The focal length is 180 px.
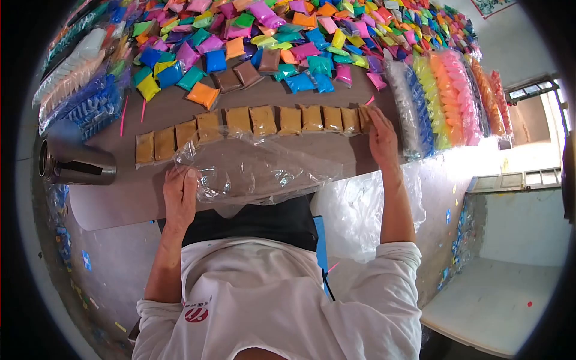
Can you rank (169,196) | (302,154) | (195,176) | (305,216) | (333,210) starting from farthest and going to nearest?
(333,210), (305,216), (302,154), (195,176), (169,196)

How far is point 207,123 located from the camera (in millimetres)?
327

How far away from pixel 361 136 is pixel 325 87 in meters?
0.15

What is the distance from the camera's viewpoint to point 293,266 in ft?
1.20

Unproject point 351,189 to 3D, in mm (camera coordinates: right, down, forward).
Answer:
(182, 39, 594)

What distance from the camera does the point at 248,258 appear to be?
33.3 centimetres

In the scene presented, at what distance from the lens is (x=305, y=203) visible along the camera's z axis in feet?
1.57

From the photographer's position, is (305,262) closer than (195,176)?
No

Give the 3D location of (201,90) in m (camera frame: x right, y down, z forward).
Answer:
(-0.198, -0.180, 0.314)

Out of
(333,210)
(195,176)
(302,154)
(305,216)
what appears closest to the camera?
(195,176)

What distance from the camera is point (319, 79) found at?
0.40 meters

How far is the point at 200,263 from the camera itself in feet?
1.10

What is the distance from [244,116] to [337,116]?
0.21 m

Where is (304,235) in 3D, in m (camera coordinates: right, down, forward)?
(0.018, 0.149, 0.456)

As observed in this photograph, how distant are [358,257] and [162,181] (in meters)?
0.65

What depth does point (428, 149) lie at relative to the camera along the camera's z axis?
1.310 feet

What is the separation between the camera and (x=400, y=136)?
18.48 inches

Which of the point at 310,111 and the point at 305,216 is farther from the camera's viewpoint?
the point at 305,216

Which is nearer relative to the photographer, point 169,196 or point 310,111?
point 169,196

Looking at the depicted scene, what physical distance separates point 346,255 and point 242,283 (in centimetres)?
48.9

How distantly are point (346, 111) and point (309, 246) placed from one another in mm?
348

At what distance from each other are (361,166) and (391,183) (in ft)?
0.28

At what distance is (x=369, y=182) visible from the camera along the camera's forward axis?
0.59 m
